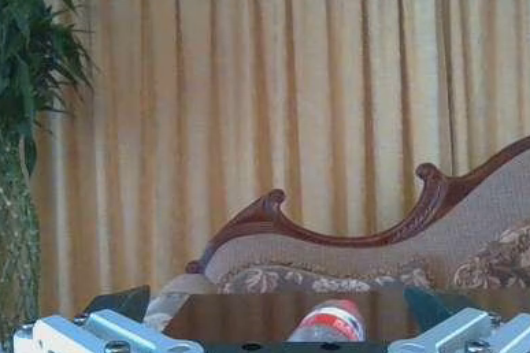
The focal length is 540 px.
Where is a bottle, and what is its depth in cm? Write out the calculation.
Position in the image: (330, 320)
Opposite edges: (301, 321), (363, 321)
Size in the image = 363 - 301 = 62 px
Real size ≈ 5.9 cm
Depth = focal length × real size / size in the image = 540 × 5.9 / 62 = 51.4 cm
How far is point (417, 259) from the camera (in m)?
1.830
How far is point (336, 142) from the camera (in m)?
2.493
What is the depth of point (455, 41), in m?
2.451
